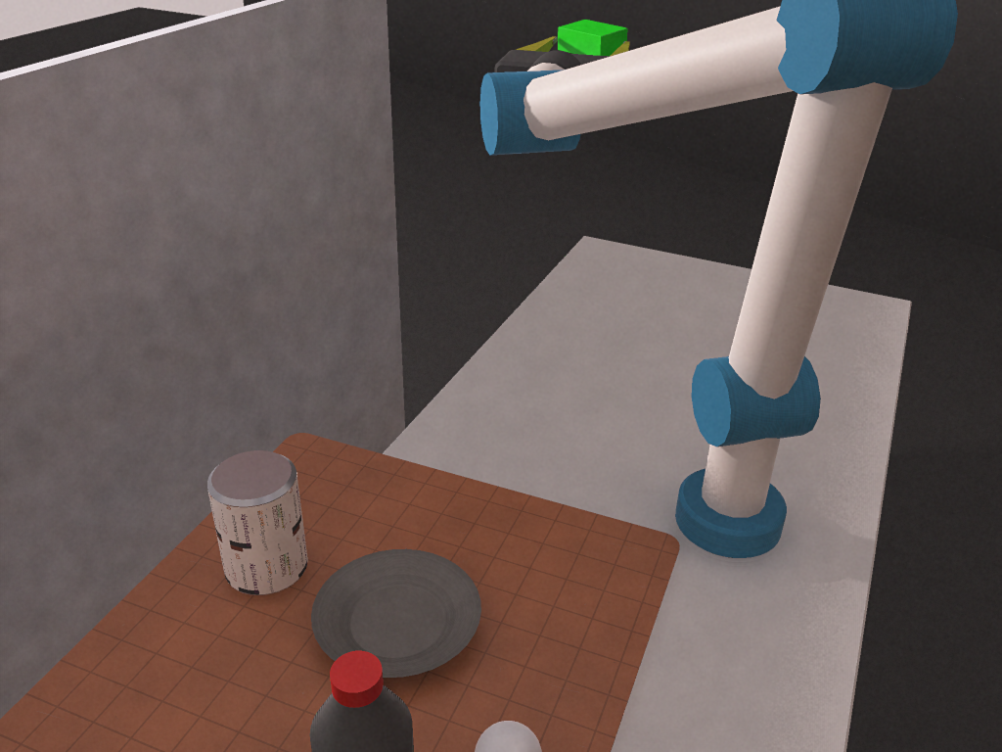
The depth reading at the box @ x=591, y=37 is 1.1 meters.
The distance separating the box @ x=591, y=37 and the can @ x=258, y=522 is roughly 0.7 meters.
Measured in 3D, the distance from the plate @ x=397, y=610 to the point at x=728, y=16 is 3.1 meters.
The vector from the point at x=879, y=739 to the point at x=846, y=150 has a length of 1.1 meters.
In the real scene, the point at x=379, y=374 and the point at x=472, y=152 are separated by 2.2 meters, point to point.
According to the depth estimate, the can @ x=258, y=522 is 0.8 meters from the camera.
